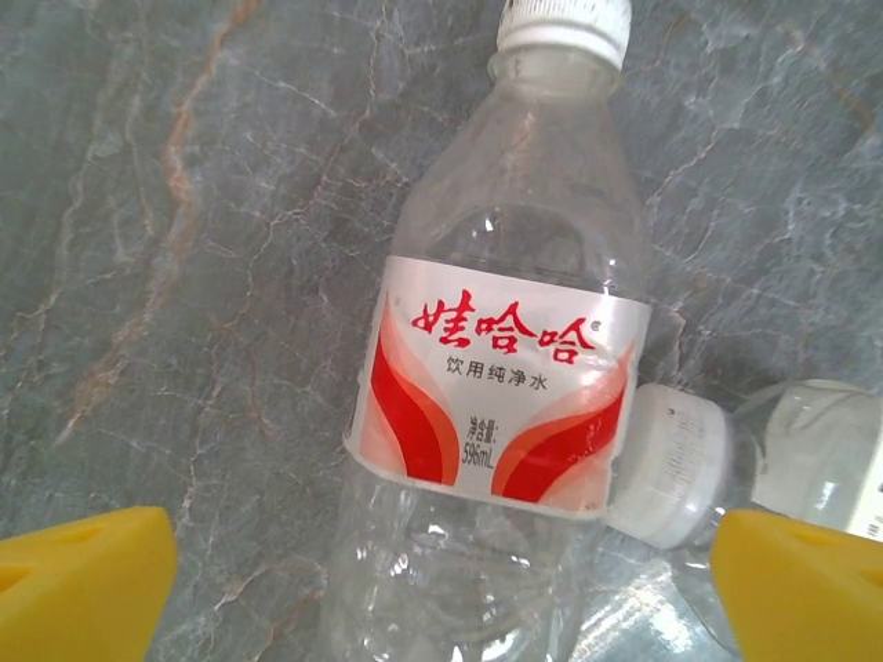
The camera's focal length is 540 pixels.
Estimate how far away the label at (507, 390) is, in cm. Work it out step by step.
Physical size ≈ 5.9 cm
Endpoints: (366, 361), (627, 415)
Size in pixels = √((627 − 366)² + (415 − 361)²) = 267 px
Distance = focal length × physical size / size in pixels = 540 × 5.9 / 267 = 11.9 cm
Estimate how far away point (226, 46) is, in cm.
17.5
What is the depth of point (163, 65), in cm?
17.7
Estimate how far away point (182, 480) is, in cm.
18.1
